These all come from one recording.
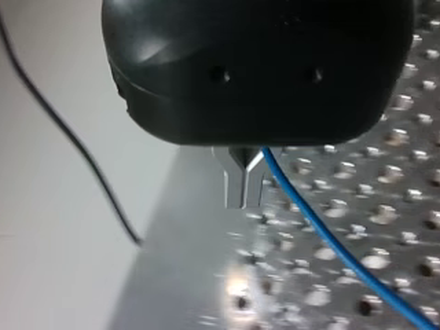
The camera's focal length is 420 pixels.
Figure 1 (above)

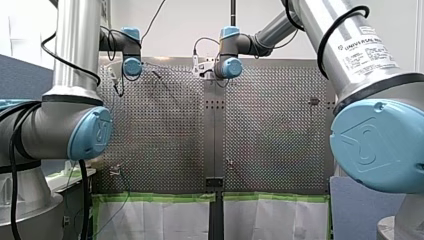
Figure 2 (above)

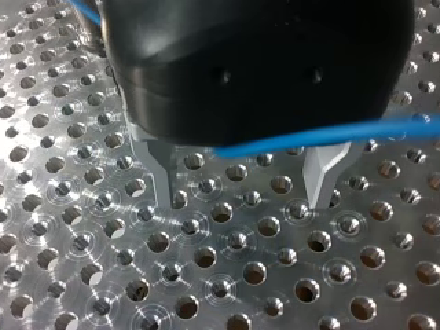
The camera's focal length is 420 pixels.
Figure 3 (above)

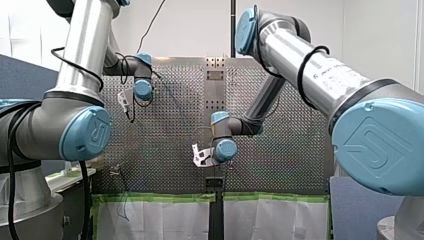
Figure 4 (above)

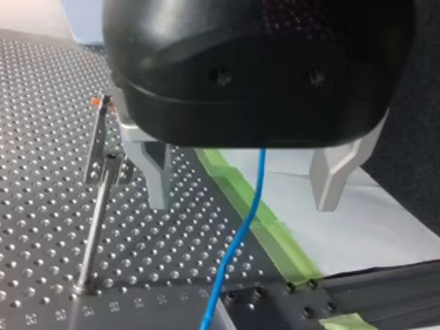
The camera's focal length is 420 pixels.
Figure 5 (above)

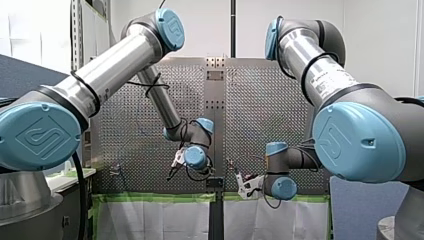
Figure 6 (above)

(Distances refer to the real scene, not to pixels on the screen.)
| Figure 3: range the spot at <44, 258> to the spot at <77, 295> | 2.2cm |
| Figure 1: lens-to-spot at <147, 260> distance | 21.1cm |
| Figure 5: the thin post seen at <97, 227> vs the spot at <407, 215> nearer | the thin post seen at <97, 227> |
